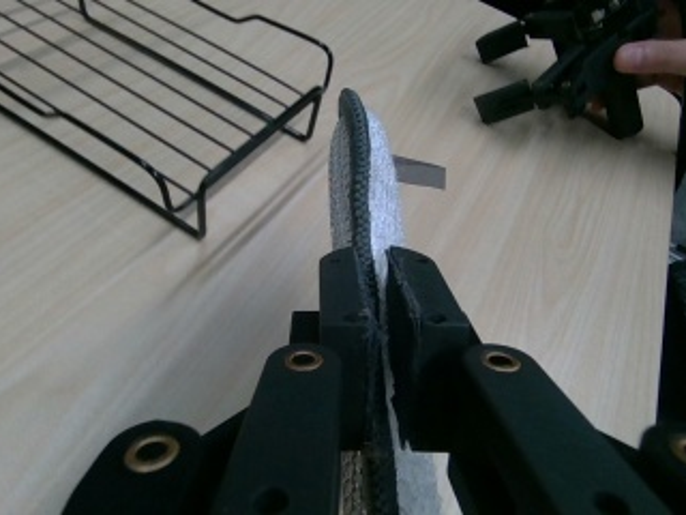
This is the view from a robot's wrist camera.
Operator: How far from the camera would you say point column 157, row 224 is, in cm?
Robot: 24.3 cm
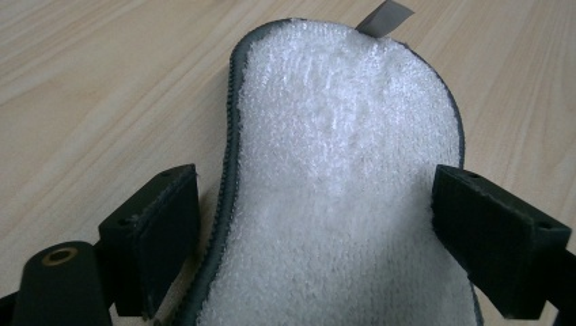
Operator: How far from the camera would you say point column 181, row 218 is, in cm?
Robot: 7.7 cm
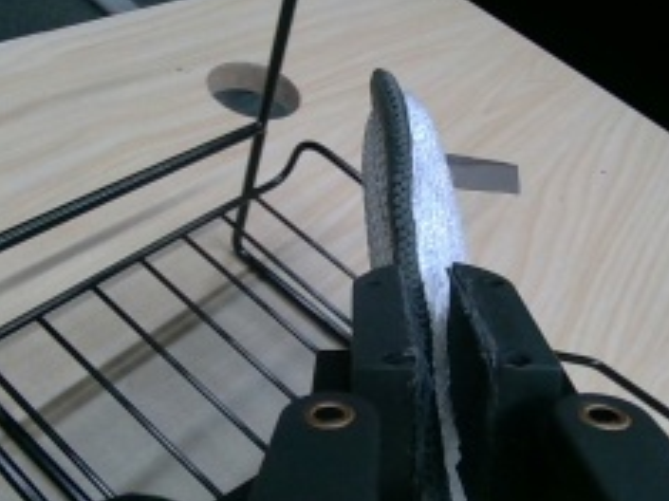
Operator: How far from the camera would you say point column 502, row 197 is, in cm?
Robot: 33.7 cm
